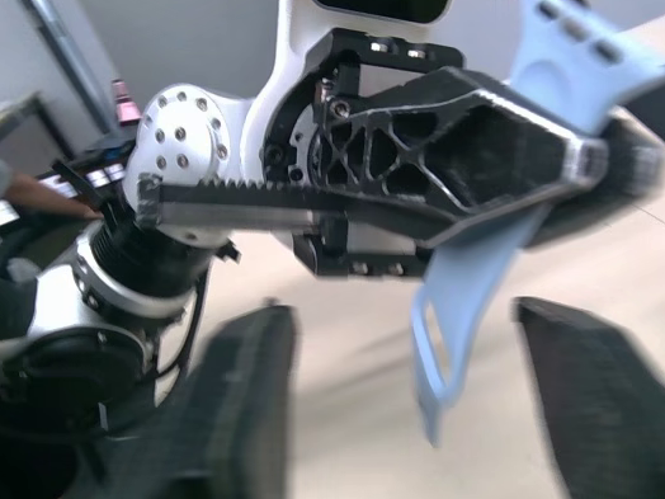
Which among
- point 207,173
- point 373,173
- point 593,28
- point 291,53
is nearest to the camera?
point 593,28

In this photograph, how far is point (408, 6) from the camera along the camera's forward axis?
0.14 metres

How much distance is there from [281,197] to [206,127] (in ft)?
0.36

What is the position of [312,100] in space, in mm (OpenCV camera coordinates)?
(-5, -41, 141)

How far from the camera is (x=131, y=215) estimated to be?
23.9cm

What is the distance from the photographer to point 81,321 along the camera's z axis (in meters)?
0.25

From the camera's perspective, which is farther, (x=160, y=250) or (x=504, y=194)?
(x=160, y=250)

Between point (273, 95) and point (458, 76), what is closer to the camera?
point (458, 76)

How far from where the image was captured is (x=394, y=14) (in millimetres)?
144

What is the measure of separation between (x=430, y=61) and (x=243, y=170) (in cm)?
7.1

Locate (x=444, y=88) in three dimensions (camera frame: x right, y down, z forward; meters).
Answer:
(0.019, -0.027, 0.085)

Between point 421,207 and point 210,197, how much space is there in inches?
1.89

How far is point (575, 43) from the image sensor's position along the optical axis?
3.01 inches

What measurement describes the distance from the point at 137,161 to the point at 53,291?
8.9cm

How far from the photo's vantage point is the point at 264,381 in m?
0.07

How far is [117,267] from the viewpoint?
24.6cm

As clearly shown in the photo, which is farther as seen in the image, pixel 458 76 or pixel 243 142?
pixel 243 142

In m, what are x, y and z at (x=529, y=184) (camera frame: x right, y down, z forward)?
(0.029, -0.009, 0.073)

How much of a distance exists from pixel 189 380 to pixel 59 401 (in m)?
0.24

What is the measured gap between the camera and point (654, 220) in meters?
0.35

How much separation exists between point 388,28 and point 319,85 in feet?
0.10

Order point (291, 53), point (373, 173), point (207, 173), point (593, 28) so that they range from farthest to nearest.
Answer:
point (207, 173)
point (291, 53)
point (373, 173)
point (593, 28)

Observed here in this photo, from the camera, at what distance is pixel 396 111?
0.319 ft
